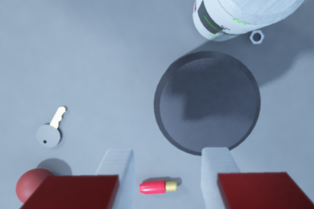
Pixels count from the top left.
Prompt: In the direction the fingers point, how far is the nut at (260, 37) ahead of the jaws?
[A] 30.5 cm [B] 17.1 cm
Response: [B] 17.1 cm

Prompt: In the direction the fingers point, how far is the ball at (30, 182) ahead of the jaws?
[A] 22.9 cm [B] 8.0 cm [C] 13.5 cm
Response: [C] 13.5 cm

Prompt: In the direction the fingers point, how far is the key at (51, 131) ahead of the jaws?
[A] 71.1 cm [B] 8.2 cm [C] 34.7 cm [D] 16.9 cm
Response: [D] 16.9 cm

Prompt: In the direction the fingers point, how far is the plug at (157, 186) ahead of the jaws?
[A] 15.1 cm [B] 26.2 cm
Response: [A] 15.1 cm

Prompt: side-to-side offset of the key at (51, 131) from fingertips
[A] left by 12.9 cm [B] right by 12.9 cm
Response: [A] left by 12.9 cm

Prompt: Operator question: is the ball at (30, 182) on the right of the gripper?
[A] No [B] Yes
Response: [A] No

